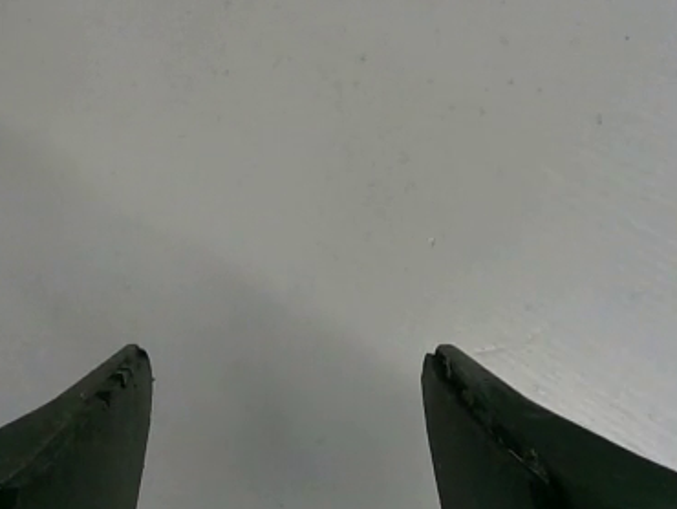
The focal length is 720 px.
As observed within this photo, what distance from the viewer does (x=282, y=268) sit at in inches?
13.06

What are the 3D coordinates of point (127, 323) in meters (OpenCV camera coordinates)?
(-0.100, 0.032, 0.335)

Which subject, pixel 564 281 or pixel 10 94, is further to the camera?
pixel 10 94

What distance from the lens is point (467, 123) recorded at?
1.102ft

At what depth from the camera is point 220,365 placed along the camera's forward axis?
0.326 meters

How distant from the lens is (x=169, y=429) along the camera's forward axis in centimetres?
32.2

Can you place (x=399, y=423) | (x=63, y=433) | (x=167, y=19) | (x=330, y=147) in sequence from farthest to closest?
1. (x=167, y=19)
2. (x=330, y=147)
3. (x=399, y=423)
4. (x=63, y=433)

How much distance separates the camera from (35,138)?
0.363 metres

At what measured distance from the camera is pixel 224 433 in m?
0.319

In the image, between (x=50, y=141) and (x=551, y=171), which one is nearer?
(x=551, y=171)

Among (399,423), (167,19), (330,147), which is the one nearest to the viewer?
(399,423)

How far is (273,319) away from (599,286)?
0.142m

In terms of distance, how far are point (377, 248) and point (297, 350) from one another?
0.059 meters

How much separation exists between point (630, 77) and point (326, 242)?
15.6 centimetres

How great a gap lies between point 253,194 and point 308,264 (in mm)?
44

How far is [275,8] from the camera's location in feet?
1.185

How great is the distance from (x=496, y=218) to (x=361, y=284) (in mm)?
67

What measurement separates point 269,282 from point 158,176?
0.259ft

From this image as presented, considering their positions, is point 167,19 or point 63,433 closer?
point 63,433

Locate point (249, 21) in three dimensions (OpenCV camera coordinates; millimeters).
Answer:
(-45, -118, 362)

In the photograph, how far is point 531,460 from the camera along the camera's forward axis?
0.088 meters

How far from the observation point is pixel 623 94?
0.330 m

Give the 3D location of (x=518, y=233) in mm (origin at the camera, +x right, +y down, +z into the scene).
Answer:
(79, -9, 322)
